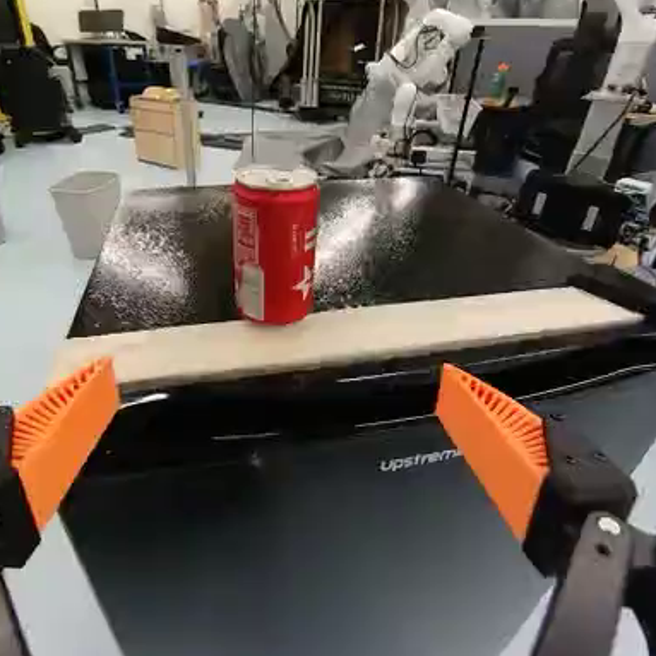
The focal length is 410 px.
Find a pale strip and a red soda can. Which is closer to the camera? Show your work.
Pale strip: pixel (403, 329), depth ≈ 29.9 cm
Red soda can: pixel (276, 249), depth ≈ 26.3 cm
Comparison: 26.3 < 29.9
Answer: red soda can
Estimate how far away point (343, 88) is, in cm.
552.7
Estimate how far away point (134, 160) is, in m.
3.85
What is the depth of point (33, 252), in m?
2.14
